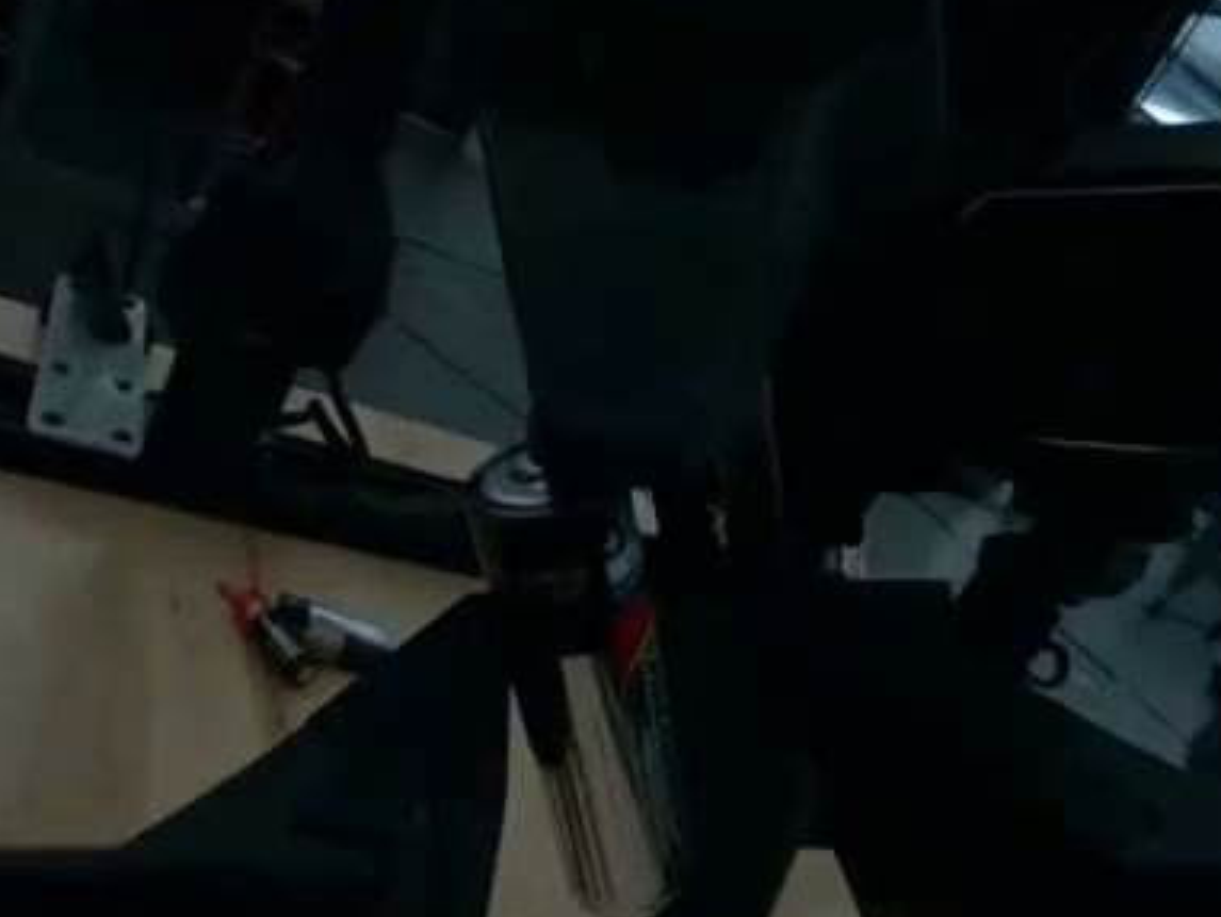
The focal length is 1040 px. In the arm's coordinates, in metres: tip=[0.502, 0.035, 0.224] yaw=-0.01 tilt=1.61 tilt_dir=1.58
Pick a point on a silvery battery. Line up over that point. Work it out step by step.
Silvery battery: pixel (564, 563)
Where the gripper would land: (656, 644)
Error right in the image ≈ -0.016 m
Error up in the image ≈ -0.015 m (measured in the arm's xy plane; from this camera angle, the point appears above the landing spot)
Image right, in the arm's axes = (cos(yaw), sin(yaw)) = (cos(-0.01), sin(-0.01)) = (1.000, -0.010)
Image up, in the arm's axes = (-sin(yaw), cos(yaw)) = (0.010, 1.000)
Move = error right × image right + error up × image up = -0.016 × (1.000, -0.010) + (-0.015) × (0.010, 1.000) = (-0.016, -0.015) m
Goal = tip + move = (0.502, 0.035) + (-0.016, -0.015) = (0.486, 0.020) m
Length of the move = √((-0.016)² + (-0.015)²) = 0.022 m
Lined up before the move (within 0.02 m)? 0.022 ≥ 0.02, so no
